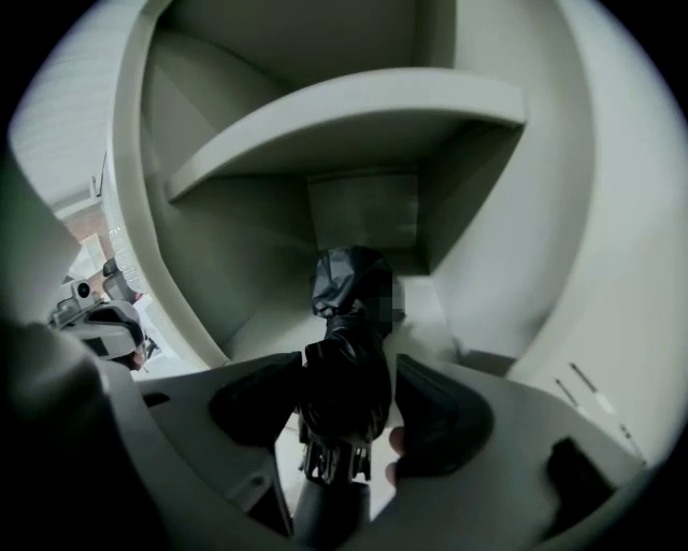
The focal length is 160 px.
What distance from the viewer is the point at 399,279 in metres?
0.29

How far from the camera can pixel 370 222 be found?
426 mm

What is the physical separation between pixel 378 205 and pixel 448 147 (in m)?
0.26

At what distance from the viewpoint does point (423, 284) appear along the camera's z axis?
0.27 metres

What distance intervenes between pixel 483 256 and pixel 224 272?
0.28m

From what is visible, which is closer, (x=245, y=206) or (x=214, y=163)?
(x=214, y=163)

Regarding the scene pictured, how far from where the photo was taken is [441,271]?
22.2 centimetres

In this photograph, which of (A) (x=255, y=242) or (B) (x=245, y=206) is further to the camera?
(A) (x=255, y=242)

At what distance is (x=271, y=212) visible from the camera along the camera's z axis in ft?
0.92

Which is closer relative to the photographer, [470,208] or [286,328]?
[470,208]

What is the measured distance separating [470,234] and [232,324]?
12.12 inches

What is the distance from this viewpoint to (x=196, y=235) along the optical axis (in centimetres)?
14.4

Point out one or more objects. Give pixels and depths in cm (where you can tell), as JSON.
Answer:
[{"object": "black folded umbrella", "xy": [348, 285], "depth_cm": 12.6}, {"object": "big grey locker", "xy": [581, 248]}, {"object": "shelf", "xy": [344, 118]}]

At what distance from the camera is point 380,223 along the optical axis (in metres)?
0.42

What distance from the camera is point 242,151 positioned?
0.255 ft

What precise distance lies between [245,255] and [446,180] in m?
0.30

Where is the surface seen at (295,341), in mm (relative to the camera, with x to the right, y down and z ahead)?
(-62, 84, 190)

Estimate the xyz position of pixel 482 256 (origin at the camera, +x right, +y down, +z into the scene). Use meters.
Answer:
(0.114, -0.015, 0.111)
